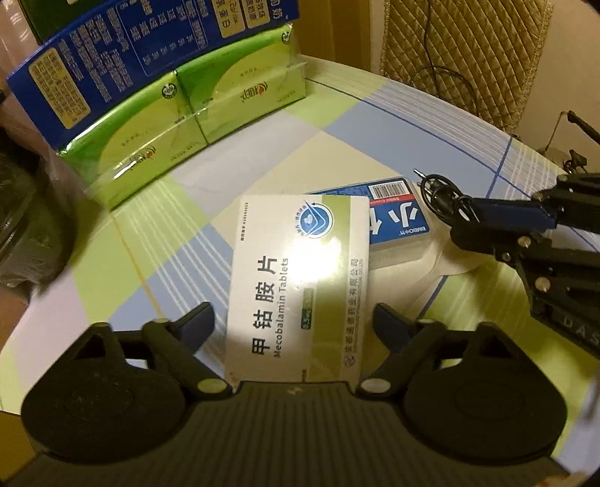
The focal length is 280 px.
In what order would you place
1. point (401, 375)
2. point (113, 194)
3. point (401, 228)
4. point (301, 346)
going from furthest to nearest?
point (113, 194)
point (401, 228)
point (301, 346)
point (401, 375)

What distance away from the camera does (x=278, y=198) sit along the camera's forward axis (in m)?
0.149

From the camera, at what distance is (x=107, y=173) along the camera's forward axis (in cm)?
21.8

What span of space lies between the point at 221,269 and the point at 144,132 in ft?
0.488

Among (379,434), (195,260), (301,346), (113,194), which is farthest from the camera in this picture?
(113,194)

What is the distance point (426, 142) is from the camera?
24.6 centimetres

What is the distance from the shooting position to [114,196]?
23.9cm

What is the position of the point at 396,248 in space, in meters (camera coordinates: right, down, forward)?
(0.064, 0.007, 0.171)

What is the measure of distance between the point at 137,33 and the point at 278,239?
20.7cm

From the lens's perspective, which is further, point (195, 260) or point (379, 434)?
point (195, 260)

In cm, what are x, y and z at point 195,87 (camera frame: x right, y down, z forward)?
(-9.3, -14.0, 22.2)

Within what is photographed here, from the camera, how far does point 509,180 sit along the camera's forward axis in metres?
0.211

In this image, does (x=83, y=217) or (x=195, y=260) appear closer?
(x=195, y=260)

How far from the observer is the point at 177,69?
20.2 cm

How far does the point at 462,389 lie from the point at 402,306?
0.124 m

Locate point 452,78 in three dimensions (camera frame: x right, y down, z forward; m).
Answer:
(0.402, -0.408, 0.547)

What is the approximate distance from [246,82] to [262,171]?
9.7cm

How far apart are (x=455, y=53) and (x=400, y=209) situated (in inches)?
24.86

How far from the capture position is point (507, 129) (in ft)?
1.691

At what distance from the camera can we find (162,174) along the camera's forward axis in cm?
26.9

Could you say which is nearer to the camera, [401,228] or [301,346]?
[301,346]

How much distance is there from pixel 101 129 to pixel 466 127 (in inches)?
14.51

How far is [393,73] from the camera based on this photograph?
25.82 inches
